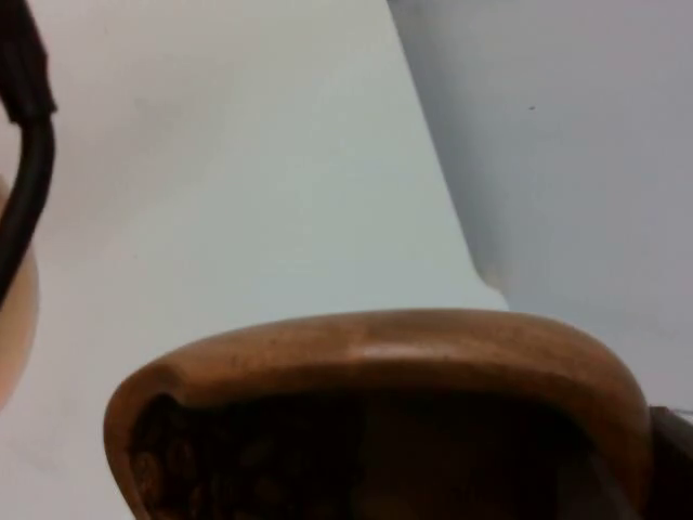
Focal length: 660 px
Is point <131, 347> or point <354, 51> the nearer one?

point <131, 347>

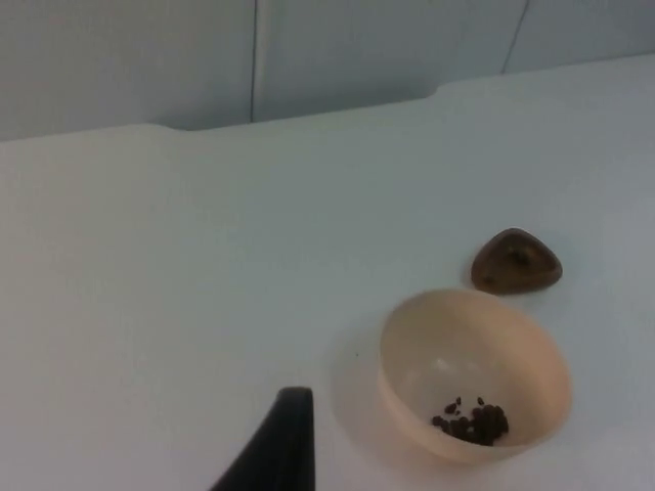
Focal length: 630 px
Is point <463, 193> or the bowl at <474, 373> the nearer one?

the bowl at <474, 373>

